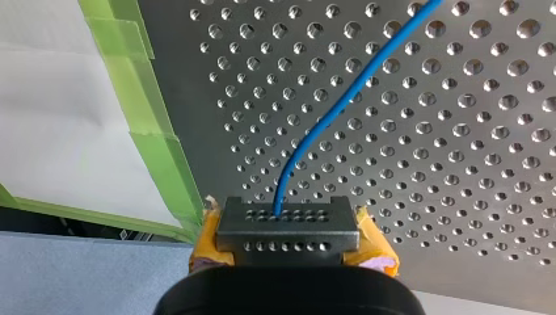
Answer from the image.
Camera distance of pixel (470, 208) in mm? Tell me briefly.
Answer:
Depth: 272 millimetres.
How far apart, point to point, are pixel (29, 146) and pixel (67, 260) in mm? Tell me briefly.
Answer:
155 millimetres
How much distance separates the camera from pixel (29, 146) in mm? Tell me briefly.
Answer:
About 399 millimetres from the camera.
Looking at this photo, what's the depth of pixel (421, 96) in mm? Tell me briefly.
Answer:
226 millimetres from the camera.
